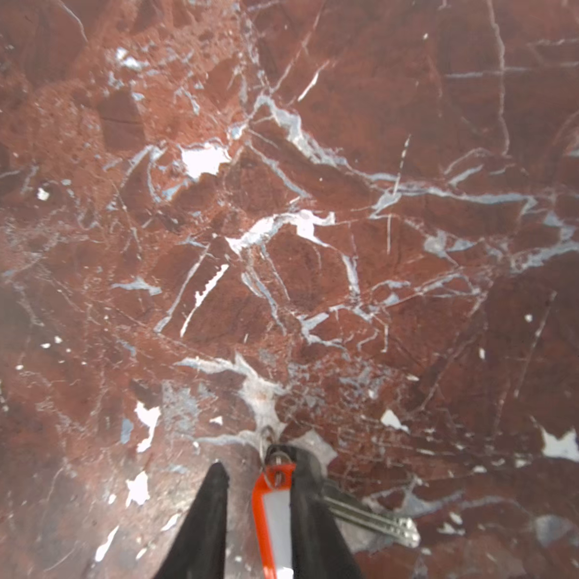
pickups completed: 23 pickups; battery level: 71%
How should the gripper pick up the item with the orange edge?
Close gently on its sides and lift slowly

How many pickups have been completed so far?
23 pickups have been completed so far.

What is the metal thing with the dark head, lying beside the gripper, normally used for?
Opening a lock

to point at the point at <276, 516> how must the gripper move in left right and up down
Right by 0.9 cm and down by 2.5 cm.

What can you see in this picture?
A key with an orange-and-white tag, dark gripper fingers, and a reddish-brown marbled surface

